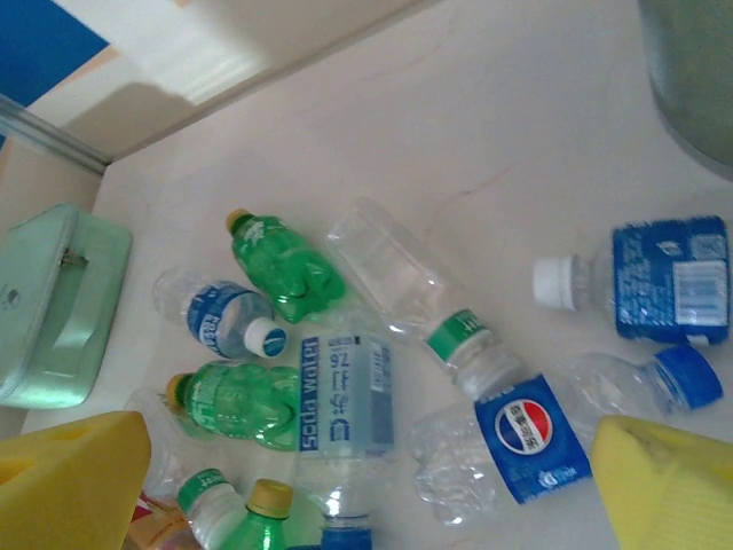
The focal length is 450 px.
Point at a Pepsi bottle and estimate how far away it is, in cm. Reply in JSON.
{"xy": [515, 441], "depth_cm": 22.2}
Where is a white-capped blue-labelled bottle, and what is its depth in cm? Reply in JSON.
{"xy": [653, 281], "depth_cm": 20.9}
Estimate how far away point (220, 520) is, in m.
0.323
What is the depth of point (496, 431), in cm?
22.8
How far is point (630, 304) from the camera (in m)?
0.217
